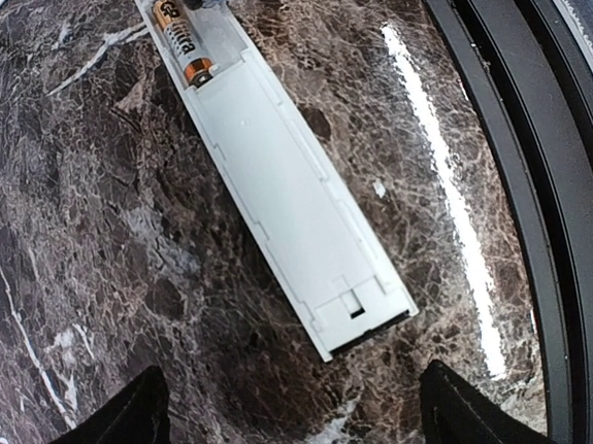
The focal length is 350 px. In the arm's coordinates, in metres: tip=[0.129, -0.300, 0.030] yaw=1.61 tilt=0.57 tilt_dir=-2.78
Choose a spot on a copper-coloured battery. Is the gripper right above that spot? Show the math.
Copper-coloured battery: at (194, 62)
Going straight down, the gripper lands at: (307, 362)
Error right in the image ~ -0.031 m
Error up in the image ~ 0.099 m
Image right, in the arm's axes = (cos(yaw), sin(yaw)) = (cos(1.61), sin(1.61)) = (-0.039, 0.999)
Image up, in the arm's axes = (-sin(yaw), cos(yaw)) = (-0.999, -0.039)
Move = error right * image right + error up * image up = -0.031 * (-0.039, 0.999) + 0.099 * (-0.999, -0.039) = (-0.098, -0.035) m
Goal = tip + move = (0.129, -0.300) + (-0.098, -0.035) = (0.031, -0.335) m
Length of the move = sqrt((-0.098)**2 + (-0.035)**2) = 0.104 m
Lined up (within 0.02 m)? 0.104 >= 0.02, so no
